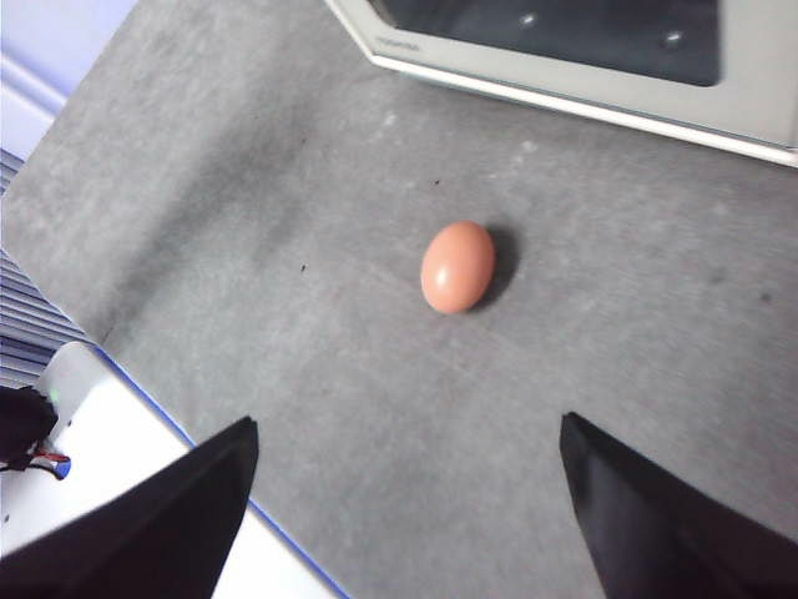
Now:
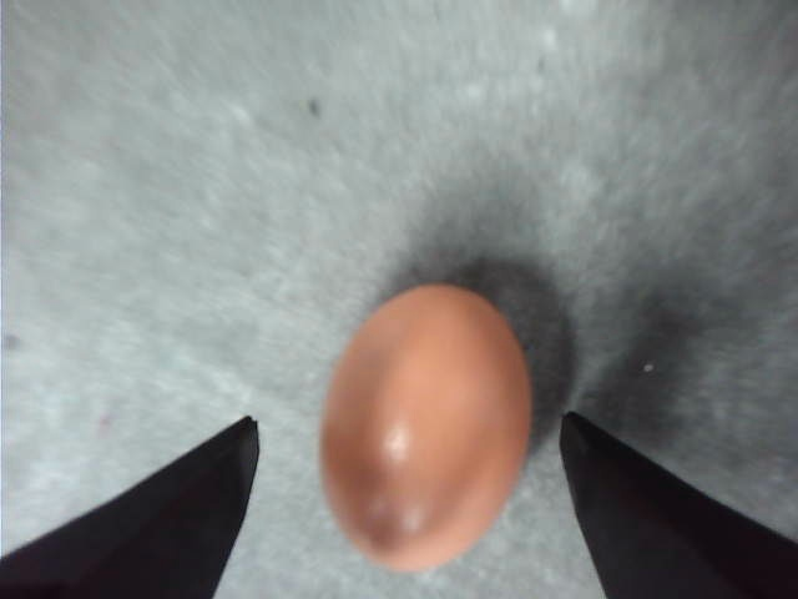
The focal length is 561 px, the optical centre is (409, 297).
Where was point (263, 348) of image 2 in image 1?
[403, 264]
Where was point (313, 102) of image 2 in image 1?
[437, 181]
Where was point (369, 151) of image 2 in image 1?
[454, 195]
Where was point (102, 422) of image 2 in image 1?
[333, 296]
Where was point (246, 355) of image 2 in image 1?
[396, 267]
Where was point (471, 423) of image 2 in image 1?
[469, 252]
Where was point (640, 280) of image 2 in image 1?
[541, 233]
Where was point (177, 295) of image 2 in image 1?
[373, 247]
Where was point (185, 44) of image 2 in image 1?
[394, 162]
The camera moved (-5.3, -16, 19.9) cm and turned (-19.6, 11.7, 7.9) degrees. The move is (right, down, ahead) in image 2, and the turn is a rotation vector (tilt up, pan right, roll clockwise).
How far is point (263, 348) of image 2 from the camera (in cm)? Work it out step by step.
Same point in image 1: (403, 264)
Lens distortion: small
With the camera's turn undone = (403, 264) rotated by (19.6, -11.7, -7.9) degrees = (261, 65)
Disparity in y = 65 - 348 = -283 px
Pixels from centre = 65 - 297 = -232 px
Depth = (focal length * move down - pixels from centre * move ahead) / disparity = (561 * (-16) - (-232) * 19.9) / (-283) = (-8976 - (-4616.8)) / (-283) = -4359.2 / (-283) = 15.4 cm
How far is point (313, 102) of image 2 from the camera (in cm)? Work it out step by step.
Same point in image 1: (437, 181)
Lens distortion: small
With the camera's turn undone = (437, 181) rotated by (19.6, -11.7, -7.9) degrees = (283, -42)
Disparity in y = -42 - 102 = -144 px
Pixels from centre = -42 - 297 = -339 px
Depth = (focal length * move down - pixels from centre * move ahead) / disparity = (561 * (-16) - (-339) * 19.9) / (-144) = (-8976 - (-6746.1)) / (-144) = -2229.9 / (-144) = 15.5 cm
